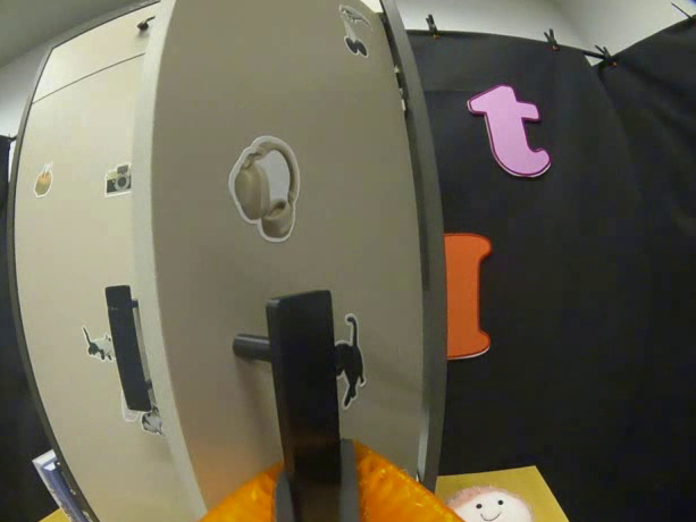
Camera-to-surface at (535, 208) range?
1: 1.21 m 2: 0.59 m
2: 0.59 m
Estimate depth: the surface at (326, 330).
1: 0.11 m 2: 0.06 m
1: 0.11 m
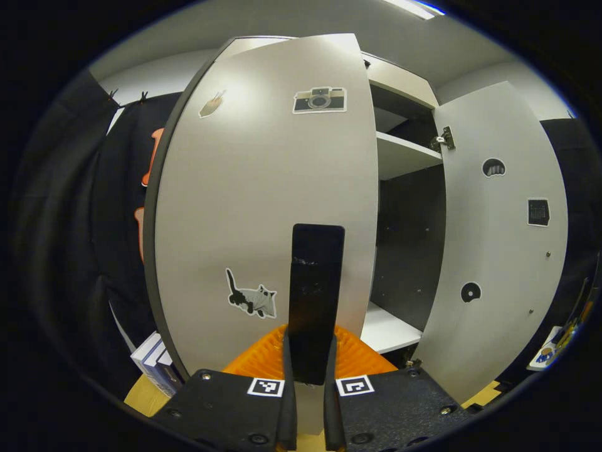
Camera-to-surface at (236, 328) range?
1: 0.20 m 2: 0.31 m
1: 0.20 m
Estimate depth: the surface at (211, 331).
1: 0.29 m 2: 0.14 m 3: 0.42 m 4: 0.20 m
4: 0.20 m
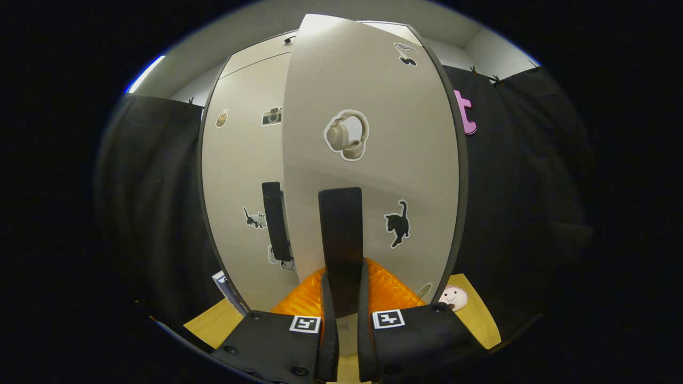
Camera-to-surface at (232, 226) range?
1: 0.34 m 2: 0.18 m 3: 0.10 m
2: 0.18 m
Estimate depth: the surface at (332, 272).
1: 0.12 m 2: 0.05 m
1: 0.12 m
